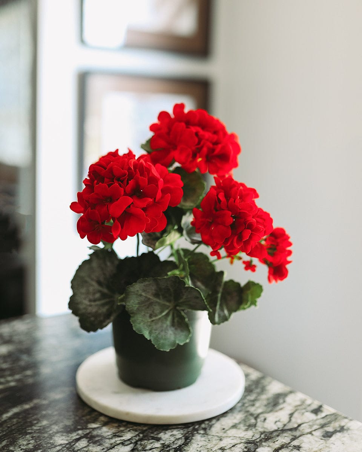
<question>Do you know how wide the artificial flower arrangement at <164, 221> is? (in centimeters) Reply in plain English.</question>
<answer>The real-world width of the artificial flower arrangement at <164, 221> is close to 26.5 centimeters.</answer>
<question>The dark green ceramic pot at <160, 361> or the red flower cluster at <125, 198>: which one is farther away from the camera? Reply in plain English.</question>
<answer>When the dark green ceramic pot at <160, 361> and the red flower cluster at <125, 198> are compared by camera distance, the farther is the dark green ceramic pot.</answer>
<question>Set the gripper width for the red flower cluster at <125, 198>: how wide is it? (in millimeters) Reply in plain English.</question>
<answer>The red flower cluster at <125, 198> has a width of 121 millimeters.</answer>
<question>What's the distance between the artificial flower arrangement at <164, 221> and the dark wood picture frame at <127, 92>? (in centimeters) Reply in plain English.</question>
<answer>Between the artificial flower arrangement at <164, 221> and the dark wood picture frame at <127, 92>, the distance is 79.4 centimeters.</answer>
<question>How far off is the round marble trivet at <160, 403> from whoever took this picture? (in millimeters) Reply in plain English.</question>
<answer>From the lens, the round marble trivet at <160, 403> is about 973 millimeters away.</answer>
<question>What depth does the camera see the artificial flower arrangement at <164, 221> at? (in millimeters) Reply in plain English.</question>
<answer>The artificial flower arrangement at <164, 221> appears at a camera distance of 879 millimeters.</answer>
